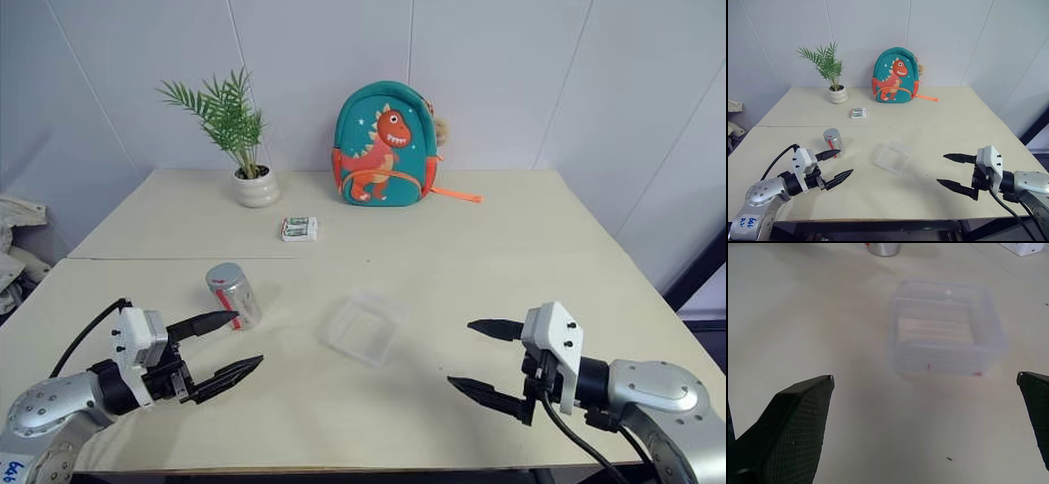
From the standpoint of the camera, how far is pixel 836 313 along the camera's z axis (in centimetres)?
30.7

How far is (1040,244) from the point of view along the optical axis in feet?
1.489

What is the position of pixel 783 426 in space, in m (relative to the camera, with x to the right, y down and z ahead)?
(-0.025, 0.015, 0.066)

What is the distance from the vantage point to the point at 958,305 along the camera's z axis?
33.8 cm

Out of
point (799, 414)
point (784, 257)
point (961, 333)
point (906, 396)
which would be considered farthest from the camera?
point (784, 257)

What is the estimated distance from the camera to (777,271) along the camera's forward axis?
1.158 feet

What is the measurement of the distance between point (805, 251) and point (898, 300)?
0.545 feet

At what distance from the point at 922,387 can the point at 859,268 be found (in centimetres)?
21.1

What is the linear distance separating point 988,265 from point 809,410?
0.421 m

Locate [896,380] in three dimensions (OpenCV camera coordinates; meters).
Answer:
(0.008, 0.015, 0.250)

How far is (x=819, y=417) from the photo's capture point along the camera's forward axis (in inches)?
3.51

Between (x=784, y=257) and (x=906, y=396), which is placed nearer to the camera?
(x=906, y=396)

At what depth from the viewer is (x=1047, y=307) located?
35.1 centimetres

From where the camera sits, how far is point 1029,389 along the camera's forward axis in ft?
0.302

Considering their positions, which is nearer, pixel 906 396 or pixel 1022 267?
pixel 906 396

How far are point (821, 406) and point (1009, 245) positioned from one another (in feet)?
1.608

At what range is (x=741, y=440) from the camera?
63 millimetres

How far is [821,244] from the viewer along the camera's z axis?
1.347ft

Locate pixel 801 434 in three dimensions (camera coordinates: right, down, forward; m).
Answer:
(-0.023, 0.019, 0.074)

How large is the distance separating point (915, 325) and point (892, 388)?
94mm

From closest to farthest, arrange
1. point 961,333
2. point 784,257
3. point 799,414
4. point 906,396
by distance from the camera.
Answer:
point 799,414, point 906,396, point 961,333, point 784,257

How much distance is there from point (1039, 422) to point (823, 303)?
277 mm

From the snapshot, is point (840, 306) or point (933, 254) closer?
point (840, 306)
